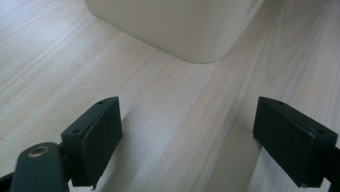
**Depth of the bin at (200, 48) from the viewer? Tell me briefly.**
Looking through the camera, the bin at (200, 48) is about 12.3cm away.

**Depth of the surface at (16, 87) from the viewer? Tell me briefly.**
Looking through the camera, the surface at (16, 87) is about 12.0cm away.

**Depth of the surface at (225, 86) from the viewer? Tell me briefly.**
Looking through the camera, the surface at (225, 86) is about 12.2cm away.

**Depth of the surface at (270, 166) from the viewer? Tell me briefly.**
Looking through the camera, the surface at (270, 166) is about 9.6cm away.

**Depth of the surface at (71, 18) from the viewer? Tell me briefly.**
Looking through the camera, the surface at (71, 18) is about 15.6cm away.

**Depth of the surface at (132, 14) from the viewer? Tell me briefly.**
Looking through the camera, the surface at (132, 14) is about 13.3cm away.

